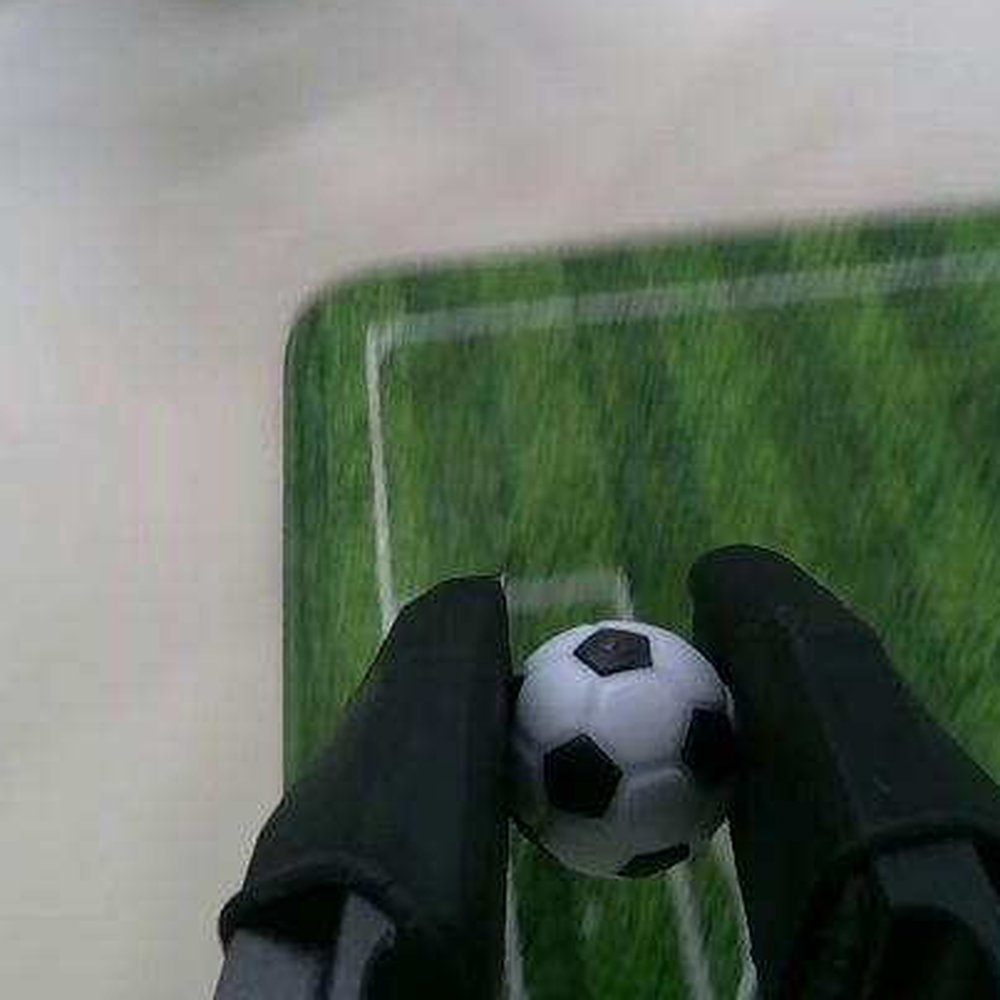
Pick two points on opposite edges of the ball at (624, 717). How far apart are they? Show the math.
True size: about 2.1 cm
Edges: (624, 621), (624, 877)
Size in pixels = 877 - 621 = 256 px
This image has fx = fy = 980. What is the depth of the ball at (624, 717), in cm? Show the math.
Depth = focal length * true size / size in pixels = 980 * 2.1 / 256 = 8.0 cm
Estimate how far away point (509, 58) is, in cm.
20.2
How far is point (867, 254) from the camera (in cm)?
16.5
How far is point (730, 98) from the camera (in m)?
0.193
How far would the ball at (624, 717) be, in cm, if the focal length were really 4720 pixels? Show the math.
Depth = focal length * true size / size in pixels = 4720 * 2.1 / 256 = 38.7 cm
